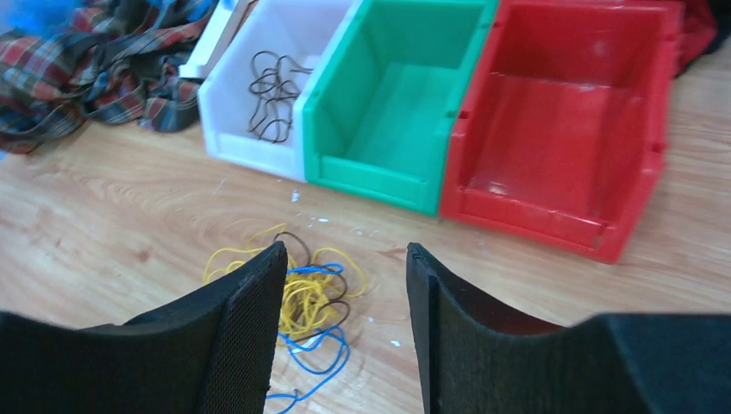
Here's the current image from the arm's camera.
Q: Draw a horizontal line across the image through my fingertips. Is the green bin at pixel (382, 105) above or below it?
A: Above.
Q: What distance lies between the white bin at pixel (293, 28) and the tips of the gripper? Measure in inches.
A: ~13.7 in.
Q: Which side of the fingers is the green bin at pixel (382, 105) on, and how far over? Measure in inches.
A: Right 1.0 in.
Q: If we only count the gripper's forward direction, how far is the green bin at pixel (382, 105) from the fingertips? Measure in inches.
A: ~9.5 in.
